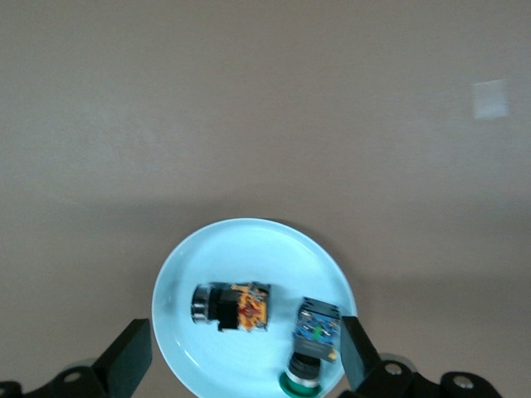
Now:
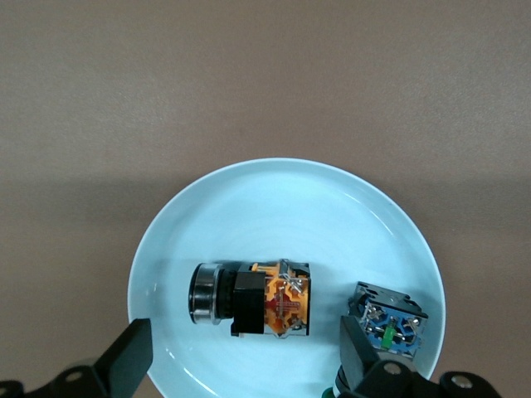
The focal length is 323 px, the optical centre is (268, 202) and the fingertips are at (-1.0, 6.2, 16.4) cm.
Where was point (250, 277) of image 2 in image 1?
[229, 293]
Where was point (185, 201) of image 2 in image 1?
[190, 244]
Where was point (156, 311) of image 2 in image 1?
[170, 315]
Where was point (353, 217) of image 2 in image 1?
[299, 254]
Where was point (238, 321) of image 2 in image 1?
[222, 322]
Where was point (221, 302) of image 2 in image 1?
[211, 309]
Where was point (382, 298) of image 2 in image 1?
[315, 308]
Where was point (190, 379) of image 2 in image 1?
[190, 360]
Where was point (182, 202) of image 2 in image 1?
[188, 245]
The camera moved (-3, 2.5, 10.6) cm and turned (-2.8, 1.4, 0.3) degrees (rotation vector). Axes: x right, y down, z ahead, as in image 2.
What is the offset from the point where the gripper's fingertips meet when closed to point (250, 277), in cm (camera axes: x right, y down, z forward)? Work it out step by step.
Match in image 1: (229, 293)
Lens distortion: small
Corrected for the turn = (229, 293) rotated by (2.8, -1.4, -0.3) degrees = (222, 277)
Disparity in x = 222 - 250 = -28 px
Pixels from centre = 222 - 268 = -46 px
Depth = (focal length · move right - pixels from centre · move ahead) / disparity = (323 · (-3) - (-46) · 10.6) / (-28) = (-969 - (-487.6)) / (-28) = -481.4 / (-28) = 17.2 cm
Right of the camera = (x - centre x) · depth / focal length = (250 - 268) · 17.2 / 323 = -1.0 cm
Down from the camera = (y - centre y) · depth / focal length = (277 - 202) · 17.2 / 323 = 4.0 cm
Offset = (right, down, depth) - fingertips = (-1.0, 4.0, 17.2) - (-1.0, 6.2, 16.4) = (0.0, -2.2, 0.8) cm
Is that point where the fingertips would close? no
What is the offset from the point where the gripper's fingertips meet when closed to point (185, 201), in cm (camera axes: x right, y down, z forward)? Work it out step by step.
Match in image 1: (190, 244)
Lens distortion: small
Corrected for the turn = (190, 244) rotated by (2.8, -1.4, -0.3) degrees = (182, 229)
Disparity in y = 229 - 201 = 28 px
Pixels from centre = 229 - 202 = 27 px
Depth = (focal length · move down - pixels from centre · move ahead) / disparity = (323 · 2.5 - 27 · 10.6) / 28 = (807.5 - 286.2) / 28 = 521.3 / 28 = 18.6 cm
Right of the camera = (x - centre x) · depth / focal length = (185 - 268) · 18.6 / 323 = -4.8 cm
Down from the camera = (y - centre y) · depth / focal length = (201 - 202) · 18.6 / 323 = -0.1 cm
Offset = (right, down, depth) - fingertips = (-4.8, -0.1, 18.6) - (-1.0, 6.2, 16.4) = (-3.8, -6.3, 2.2) cm
Is that point where the fingertips would close? no
